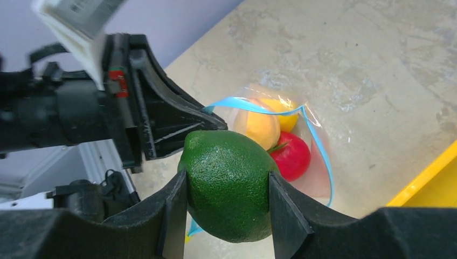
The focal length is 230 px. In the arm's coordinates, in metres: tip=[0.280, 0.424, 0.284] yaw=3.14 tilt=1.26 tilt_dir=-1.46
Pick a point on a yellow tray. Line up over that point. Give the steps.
Yellow tray: pixel (430, 191)
Where the gripper would land: (229, 174)
Offset right in the image: about 0.203 m
Offset up in the image: about 0.020 m (measured in the arm's xy plane; from this camera angle, the point appears below the landing spot)
Image right, in the arm's axes = (cos(yaw), sin(yaw)) = (cos(3.14), sin(3.14)) = (-1.000, 0.002)
Image up, in the arm's axes = (-sin(yaw), cos(yaw)) = (-0.002, -1.000)
Move = offset right * image right + offset up * image up = 0.203 * (-1.000, 0.002) + 0.020 * (-0.002, -1.000) = (-0.203, -0.020) m
Goal = tip + move = (0.280, 0.424) + (-0.203, -0.020) = (0.077, 0.404) m
Distance to move = sqrt((-0.203)^2 + (-0.020)^2) = 0.204 m
Lined up already (within 0.02 m)? 0.204 >= 0.02, so no
